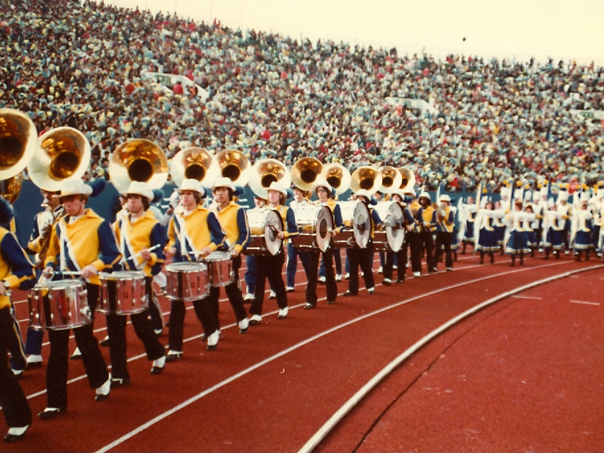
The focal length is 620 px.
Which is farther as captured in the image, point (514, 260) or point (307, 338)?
point (514, 260)

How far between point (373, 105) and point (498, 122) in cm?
643

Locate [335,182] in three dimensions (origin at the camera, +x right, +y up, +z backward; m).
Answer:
(0.67, 0.88, -12.43)

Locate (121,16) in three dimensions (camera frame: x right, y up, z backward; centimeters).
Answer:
(-579, 676, -1984)

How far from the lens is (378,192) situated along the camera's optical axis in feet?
49.5

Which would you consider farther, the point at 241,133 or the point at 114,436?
the point at 241,133

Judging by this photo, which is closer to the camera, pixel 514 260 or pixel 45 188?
pixel 45 188

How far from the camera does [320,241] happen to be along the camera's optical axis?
937cm

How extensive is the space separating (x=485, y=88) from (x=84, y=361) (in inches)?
1136

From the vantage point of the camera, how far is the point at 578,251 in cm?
1686

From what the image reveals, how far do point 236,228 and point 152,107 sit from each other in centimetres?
1127

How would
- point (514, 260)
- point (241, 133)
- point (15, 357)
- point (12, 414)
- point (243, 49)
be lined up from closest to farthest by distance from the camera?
1. point (12, 414)
2. point (15, 357)
3. point (514, 260)
4. point (241, 133)
5. point (243, 49)

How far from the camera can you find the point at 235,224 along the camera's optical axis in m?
7.45

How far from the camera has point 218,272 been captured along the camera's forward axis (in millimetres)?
6642

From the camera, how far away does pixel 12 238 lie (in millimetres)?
4234

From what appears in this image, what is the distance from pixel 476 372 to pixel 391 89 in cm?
2377

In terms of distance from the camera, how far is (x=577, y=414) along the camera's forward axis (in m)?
4.89

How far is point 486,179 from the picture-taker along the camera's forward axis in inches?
984

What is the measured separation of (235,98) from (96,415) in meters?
18.1

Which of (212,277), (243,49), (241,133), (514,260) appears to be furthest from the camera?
(243,49)

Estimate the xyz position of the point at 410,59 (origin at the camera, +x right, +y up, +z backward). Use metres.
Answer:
(5.35, 8.19, -30.29)

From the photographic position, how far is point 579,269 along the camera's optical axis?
1431 cm

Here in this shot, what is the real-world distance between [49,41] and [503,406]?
15931mm
